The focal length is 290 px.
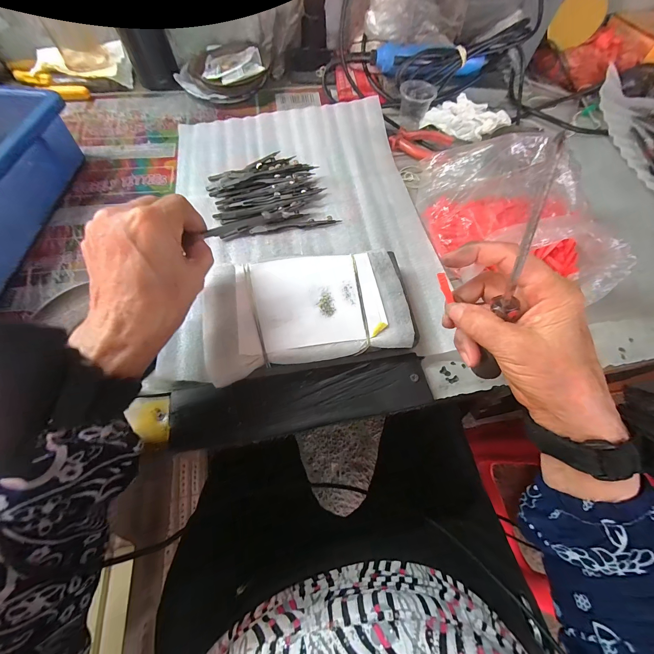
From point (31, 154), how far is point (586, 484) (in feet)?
1.900

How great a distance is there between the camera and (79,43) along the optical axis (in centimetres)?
44.2

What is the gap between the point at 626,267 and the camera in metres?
0.282

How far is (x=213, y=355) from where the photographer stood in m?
0.250

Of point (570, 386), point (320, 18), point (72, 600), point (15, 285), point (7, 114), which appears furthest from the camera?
point (320, 18)

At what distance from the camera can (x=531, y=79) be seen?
53.2 centimetres

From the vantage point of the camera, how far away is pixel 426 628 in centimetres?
20.1

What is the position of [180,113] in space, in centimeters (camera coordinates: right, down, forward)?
(-22.0, -32.1, 44.2)

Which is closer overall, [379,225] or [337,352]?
[337,352]

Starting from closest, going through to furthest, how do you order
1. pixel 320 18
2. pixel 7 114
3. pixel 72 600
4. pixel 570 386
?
1. pixel 570 386
2. pixel 72 600
3. pixel 7 114
4. pixel 320 18

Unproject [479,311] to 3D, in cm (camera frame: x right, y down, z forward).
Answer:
(10.5, -1.0, 20.3)

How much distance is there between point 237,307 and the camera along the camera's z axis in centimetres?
26.9

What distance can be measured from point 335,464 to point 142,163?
0.801 metres

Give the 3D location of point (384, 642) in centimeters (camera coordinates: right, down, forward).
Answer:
(3.7, 20.6, 19.2)

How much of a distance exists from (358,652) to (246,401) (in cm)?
18.2

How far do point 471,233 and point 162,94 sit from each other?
516 millimetres

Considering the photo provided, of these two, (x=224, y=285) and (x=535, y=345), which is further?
(x=224, y=285)

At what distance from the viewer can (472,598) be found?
280 mm

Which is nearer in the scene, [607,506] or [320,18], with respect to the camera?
[607,506]

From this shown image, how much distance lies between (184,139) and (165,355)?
0.331 meters

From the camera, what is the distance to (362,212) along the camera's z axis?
36.6cm

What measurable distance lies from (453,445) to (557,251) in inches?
12.26

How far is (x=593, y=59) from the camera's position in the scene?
1.633 feet
